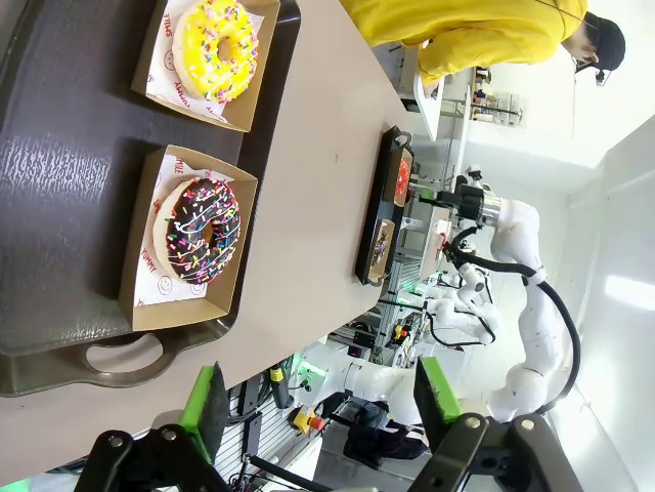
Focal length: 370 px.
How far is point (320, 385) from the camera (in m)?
1.053
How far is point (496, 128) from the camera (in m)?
4.207
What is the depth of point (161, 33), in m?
0.229
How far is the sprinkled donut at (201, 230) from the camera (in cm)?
31.4
